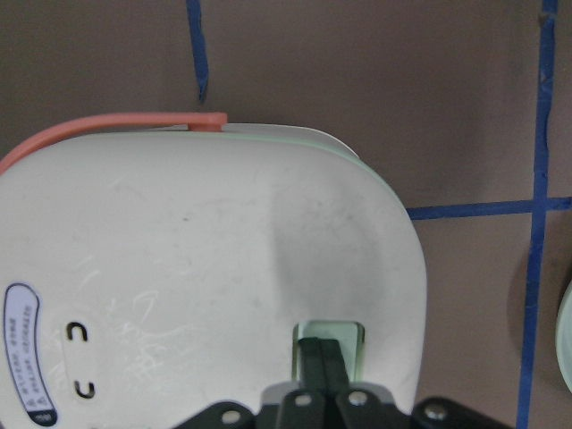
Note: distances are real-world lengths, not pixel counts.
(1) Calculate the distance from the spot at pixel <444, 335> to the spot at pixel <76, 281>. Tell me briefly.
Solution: 29.7 cm or so.
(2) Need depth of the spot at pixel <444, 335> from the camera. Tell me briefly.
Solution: About 34.6 cm.
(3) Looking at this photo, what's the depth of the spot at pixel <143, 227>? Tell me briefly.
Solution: Estimated at 14.3 cm.
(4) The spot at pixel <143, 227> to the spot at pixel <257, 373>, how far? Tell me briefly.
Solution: Just about 6.7 cm.
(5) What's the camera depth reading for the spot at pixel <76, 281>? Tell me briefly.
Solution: Estimated at 14.8 cm.
